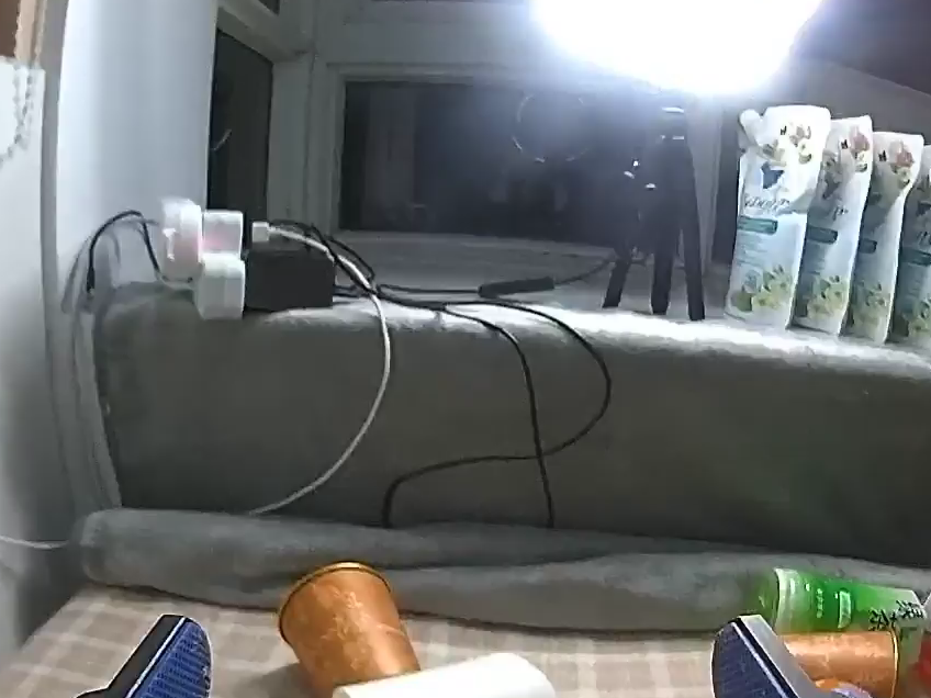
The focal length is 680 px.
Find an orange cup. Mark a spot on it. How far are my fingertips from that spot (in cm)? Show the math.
Where the fingertips would meet: at (459, 611), depth ≈ 13.1 cm
Orange cup: at (341, 623), depth ≈ 34.9 cm
Ahead = object depth - fingertip depth = 34.9 - 13.1 = 21.8 cm
Right of the fingertips ≈ -6.3 cm
Down from the fingertips ≈ 6.6 cm
Total distance = √(ahead² + right² + down²) = √(21.8² + (-6.3)² + 6.6²) = 23.6 cm
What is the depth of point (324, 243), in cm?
49.2
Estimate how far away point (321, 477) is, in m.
0.482
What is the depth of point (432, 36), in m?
1.039
